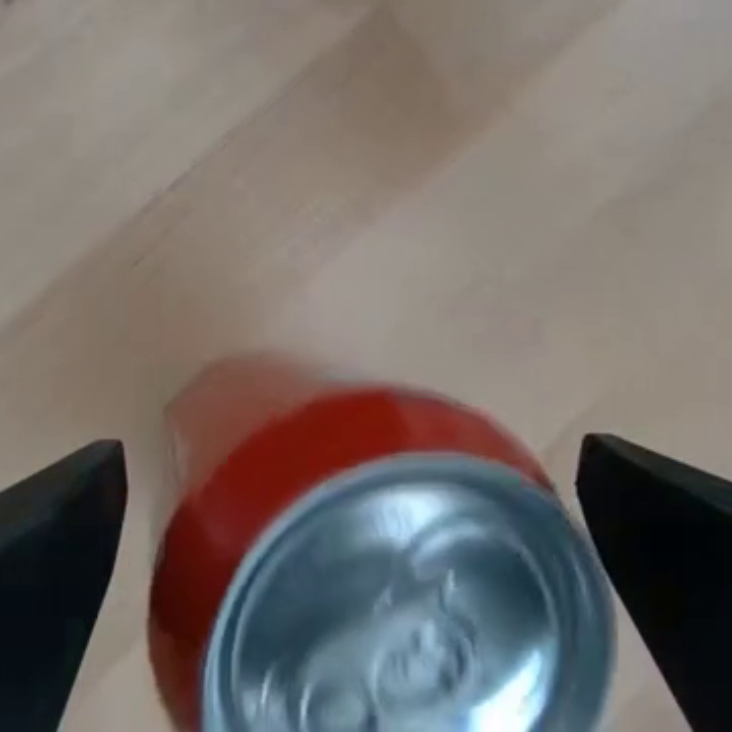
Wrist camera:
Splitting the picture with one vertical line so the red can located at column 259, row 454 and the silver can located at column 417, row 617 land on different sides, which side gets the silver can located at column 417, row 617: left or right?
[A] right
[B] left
[A] right

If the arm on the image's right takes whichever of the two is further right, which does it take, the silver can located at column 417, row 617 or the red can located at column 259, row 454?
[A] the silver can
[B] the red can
[A] the silver can

